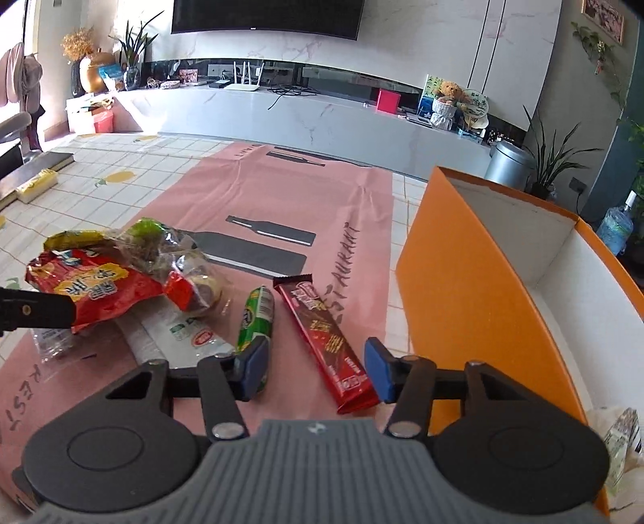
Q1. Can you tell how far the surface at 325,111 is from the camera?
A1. 148 centimetres

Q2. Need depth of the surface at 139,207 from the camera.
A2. 32 centimetres

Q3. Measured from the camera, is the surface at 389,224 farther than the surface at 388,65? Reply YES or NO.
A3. NO

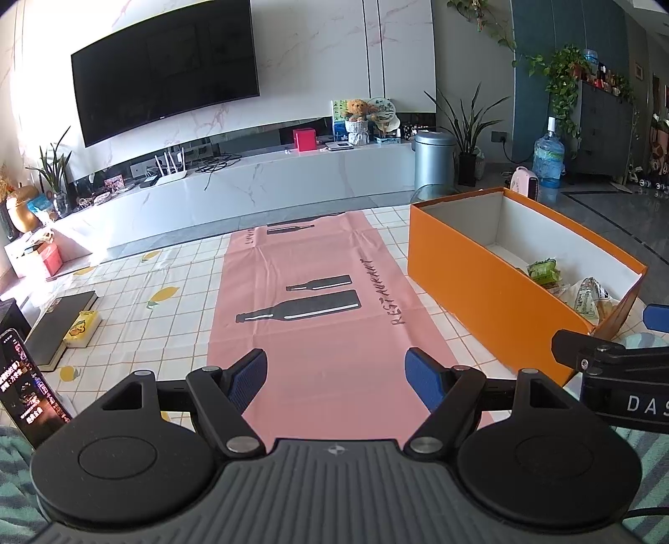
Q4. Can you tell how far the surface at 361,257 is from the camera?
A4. 53 centimetres

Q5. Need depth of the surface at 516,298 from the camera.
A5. 28 centimetres

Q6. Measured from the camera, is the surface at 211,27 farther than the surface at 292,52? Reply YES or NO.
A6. NO

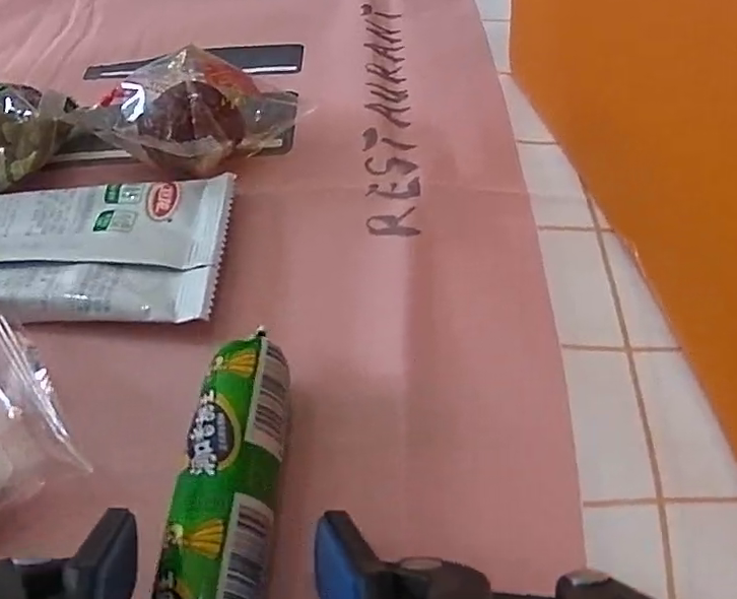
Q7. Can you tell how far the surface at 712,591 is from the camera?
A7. 16 centimetres

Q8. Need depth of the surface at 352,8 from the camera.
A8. 35 centimetres

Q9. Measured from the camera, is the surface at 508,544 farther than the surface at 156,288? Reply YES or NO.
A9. NO

